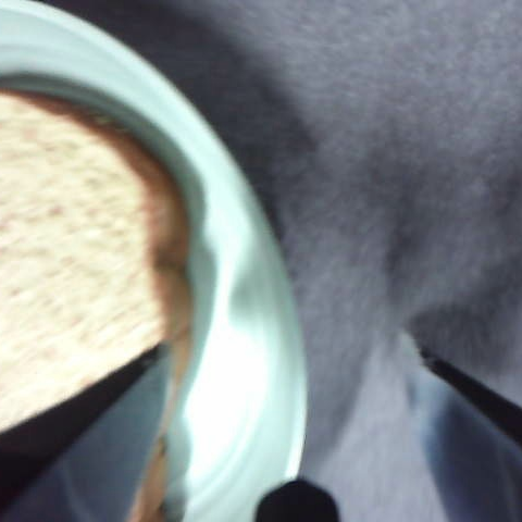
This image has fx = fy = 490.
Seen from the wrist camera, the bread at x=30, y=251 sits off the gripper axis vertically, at 2.1 cm up.
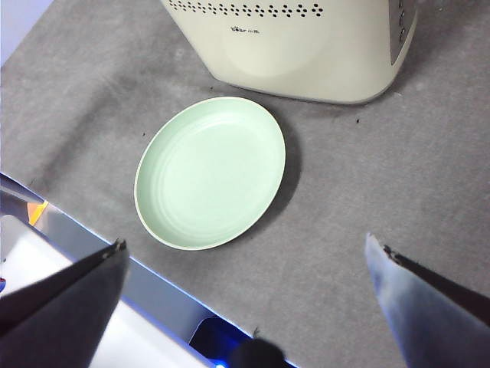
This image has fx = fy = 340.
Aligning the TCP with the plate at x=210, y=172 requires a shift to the left.
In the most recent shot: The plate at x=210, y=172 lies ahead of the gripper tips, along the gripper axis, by 29.0 cm.
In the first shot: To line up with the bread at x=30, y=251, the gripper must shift left.
